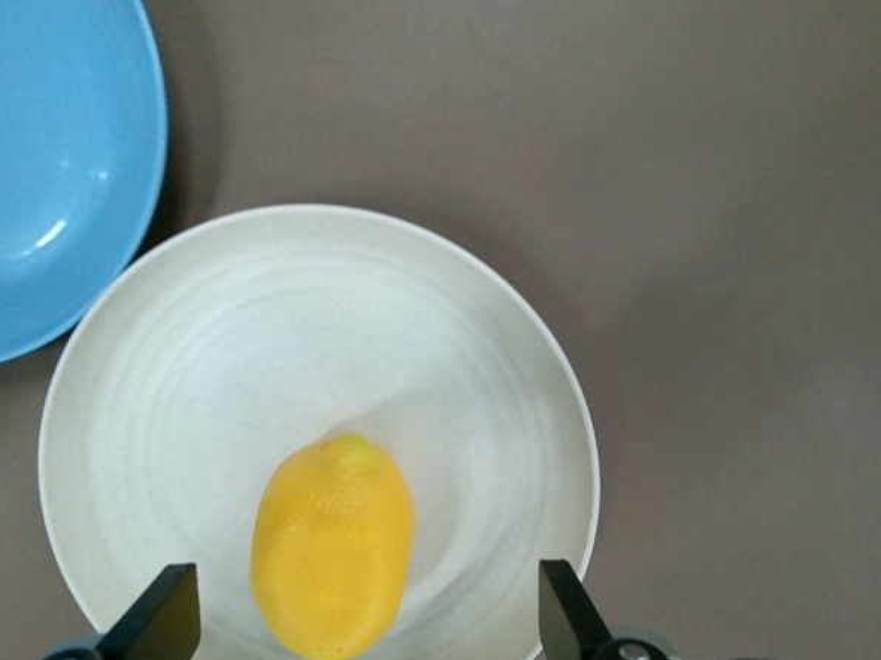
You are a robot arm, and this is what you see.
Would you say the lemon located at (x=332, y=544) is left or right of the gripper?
left
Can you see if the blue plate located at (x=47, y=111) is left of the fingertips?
Yes
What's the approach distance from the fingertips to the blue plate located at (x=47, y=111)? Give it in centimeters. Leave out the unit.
8
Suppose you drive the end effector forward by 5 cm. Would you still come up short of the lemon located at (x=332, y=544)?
No
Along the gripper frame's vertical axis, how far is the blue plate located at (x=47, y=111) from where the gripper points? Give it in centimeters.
up 15
